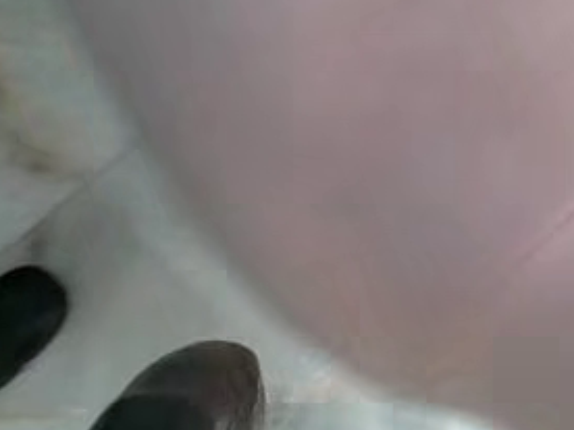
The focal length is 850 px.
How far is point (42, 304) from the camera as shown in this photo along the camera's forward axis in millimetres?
652

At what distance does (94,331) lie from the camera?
66.9 cm

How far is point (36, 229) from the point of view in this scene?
69.5 centimetres

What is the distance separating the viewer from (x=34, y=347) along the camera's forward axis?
64.8 cm

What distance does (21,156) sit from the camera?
0.71 m
